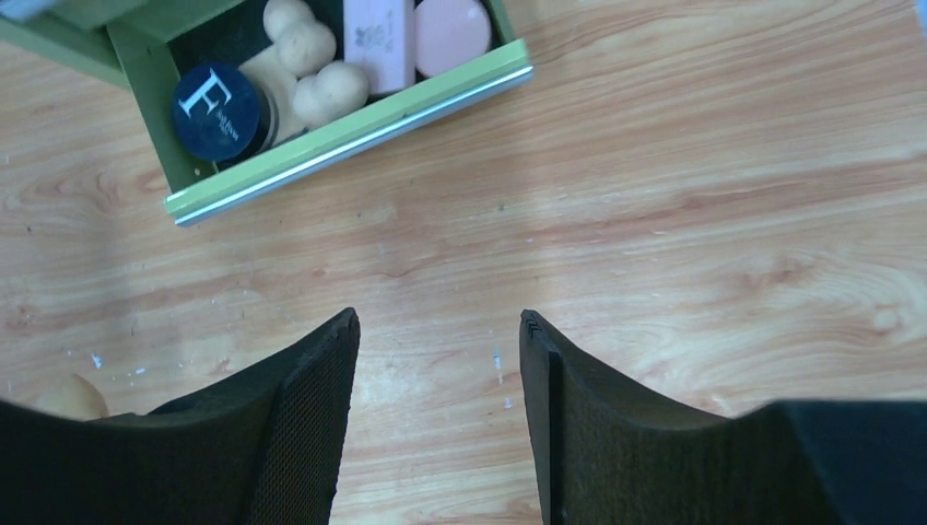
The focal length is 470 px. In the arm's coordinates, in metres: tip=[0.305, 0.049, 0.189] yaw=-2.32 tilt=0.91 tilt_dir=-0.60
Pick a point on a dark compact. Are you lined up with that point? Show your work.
Dark compact: at (223, 109)
Spot straight below the gripper: (497, 295)
Error right in the image ≈ -0.173 m
Error up in the image ≈ 0.120 m
Image right, in the arm's axes = (cos(yaw), sin(yaw)) = (cos(-2.32), sin(-2.32)) = (-0.681, -0.732)
Image up, in the arm's axes = (-sin(yaw), cos(yaw)) = (0.732, -0.681)
Move = error right × image right + error up × image up = -0.173 × (-0.681, -0.732) + 0.120 × (0.732, -0.681) = (0.206, 0.045) m
Goal = tip + move = (0.305, 0.049) + (0.206, 0.045) = (0.511, 0.094) m
Distance to move = √(0.206² + 0.045²) = 0.211 m
Lined up (within 0.02 m)? 0.211 ≥ 0.02, so no
